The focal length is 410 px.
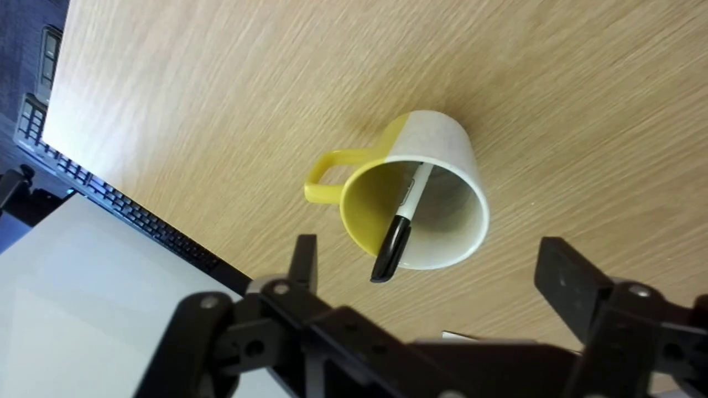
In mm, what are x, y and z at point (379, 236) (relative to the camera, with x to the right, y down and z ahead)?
(17, 26, 303)

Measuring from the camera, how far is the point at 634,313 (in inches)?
3.97

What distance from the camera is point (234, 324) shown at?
0.11 meters

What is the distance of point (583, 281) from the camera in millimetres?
129

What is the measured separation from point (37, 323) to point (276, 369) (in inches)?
23.58

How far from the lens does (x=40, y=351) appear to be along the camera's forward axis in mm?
531

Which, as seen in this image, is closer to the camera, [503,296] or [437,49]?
[437,49]

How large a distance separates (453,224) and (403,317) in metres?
0.24

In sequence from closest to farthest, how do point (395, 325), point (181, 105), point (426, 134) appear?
point (426, 134), point (181, 105), point (395, 325)

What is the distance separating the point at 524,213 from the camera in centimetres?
36.6

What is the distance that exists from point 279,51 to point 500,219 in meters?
0.24

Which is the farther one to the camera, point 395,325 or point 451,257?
point 395,325

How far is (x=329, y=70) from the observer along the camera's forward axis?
0.33m

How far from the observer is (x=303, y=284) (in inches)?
4.83

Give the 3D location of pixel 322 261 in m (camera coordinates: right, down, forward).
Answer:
(-0.039, 0.070, 0.473)

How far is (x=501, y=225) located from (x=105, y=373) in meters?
0.57

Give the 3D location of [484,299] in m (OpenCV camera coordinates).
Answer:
(0.142, 0.109, 0.448)

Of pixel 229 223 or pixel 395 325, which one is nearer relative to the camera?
pixel 229 223

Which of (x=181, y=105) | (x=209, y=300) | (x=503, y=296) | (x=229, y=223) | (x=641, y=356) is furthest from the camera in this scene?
(x=229, y=223)

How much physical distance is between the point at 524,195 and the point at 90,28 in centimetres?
40.8

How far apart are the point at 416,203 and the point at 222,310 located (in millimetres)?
210

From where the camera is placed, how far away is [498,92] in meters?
0.31

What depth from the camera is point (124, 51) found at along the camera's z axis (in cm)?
36.4
